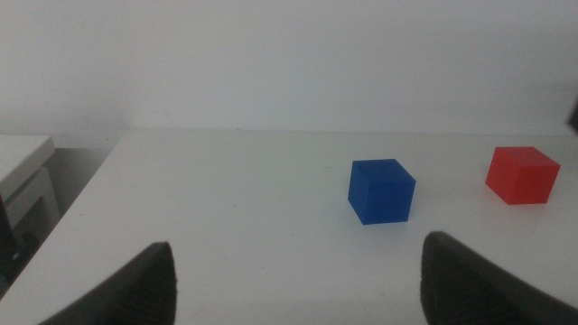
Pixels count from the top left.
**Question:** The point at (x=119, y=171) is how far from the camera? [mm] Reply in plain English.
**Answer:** Depth: 536 millimetres.

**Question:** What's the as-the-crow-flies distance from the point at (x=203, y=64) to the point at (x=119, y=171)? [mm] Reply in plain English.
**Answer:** ~201 millimetres

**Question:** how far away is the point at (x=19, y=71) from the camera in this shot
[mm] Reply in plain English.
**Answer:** About 610 millimetres from the camera.

